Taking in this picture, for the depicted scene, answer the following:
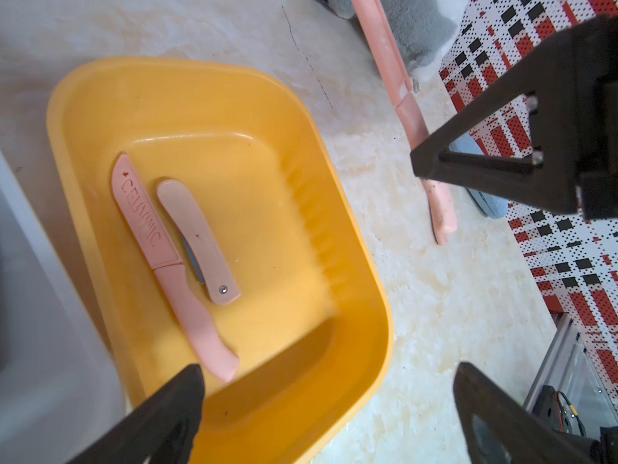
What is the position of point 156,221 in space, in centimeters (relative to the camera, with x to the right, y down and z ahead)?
(-11.1, -0.7, 19.9)

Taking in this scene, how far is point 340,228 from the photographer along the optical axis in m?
0.22

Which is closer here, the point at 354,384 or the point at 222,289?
the point at 354,384

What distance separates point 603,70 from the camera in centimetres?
8.4

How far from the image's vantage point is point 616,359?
464 mm

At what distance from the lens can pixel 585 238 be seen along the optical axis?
1.502ft

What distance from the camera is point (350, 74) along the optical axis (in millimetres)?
372

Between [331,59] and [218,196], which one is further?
[331,59]

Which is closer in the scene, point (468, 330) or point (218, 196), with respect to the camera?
point (218, 196)

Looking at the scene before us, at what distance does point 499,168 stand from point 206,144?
222 millimetres

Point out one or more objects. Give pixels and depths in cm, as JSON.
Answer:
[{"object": "yellow tub", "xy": [314, 248], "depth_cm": 25.3}, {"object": "desk", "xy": [415, 313], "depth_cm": 30.1}, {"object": "shorter folded knife", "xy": [197, 237], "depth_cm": 20.8}, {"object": "white tub", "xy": [25, 321], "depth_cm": 15.6}, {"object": "sheathed knife", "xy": [145, 224], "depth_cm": 19.5}]

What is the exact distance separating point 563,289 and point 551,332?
0.11m

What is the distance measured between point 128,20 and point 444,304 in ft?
1.43

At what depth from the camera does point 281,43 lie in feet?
1.05

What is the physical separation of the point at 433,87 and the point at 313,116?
1.059 feet

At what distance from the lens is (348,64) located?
0.38 meters

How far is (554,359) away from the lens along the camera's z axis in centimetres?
42.4

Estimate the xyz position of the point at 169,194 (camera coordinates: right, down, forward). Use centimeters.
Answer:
(-10.6, -2.7, 20.7)
